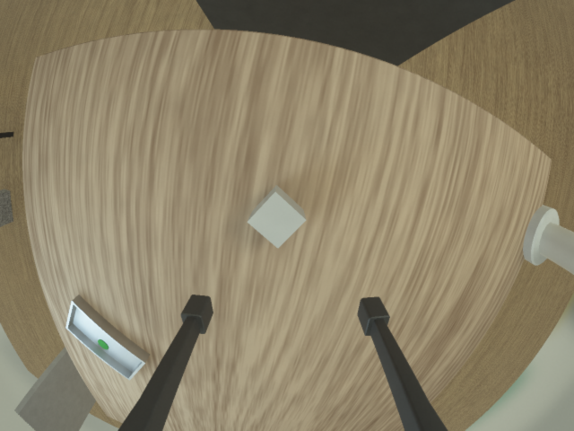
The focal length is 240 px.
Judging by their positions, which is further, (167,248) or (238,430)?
(238,430)

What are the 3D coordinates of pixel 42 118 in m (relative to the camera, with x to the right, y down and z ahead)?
(-0.307, -0.121, 0.173)

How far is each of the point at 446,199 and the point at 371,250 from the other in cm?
9.6

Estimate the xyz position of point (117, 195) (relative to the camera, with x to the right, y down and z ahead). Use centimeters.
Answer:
(-17.2, -2.1, 20.4)

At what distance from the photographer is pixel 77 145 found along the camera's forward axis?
0.187 metres

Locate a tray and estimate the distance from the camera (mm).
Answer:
(94,335), 260 mm

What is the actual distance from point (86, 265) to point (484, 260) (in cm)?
50.6

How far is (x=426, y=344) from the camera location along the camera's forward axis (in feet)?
0.876

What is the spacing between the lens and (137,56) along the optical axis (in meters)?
0.166

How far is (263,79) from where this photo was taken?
17.9 cm

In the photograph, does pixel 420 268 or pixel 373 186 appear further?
pixel 420 268

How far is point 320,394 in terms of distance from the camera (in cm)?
29.1

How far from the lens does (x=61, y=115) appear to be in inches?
6.91

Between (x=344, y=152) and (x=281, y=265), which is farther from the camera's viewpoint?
(x=281, y=265)

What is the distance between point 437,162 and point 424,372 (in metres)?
0.325

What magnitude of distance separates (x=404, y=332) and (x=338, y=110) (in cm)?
26.8

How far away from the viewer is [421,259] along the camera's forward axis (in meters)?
0.227

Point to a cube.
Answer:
[277,216]

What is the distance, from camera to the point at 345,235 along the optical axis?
21.8cm
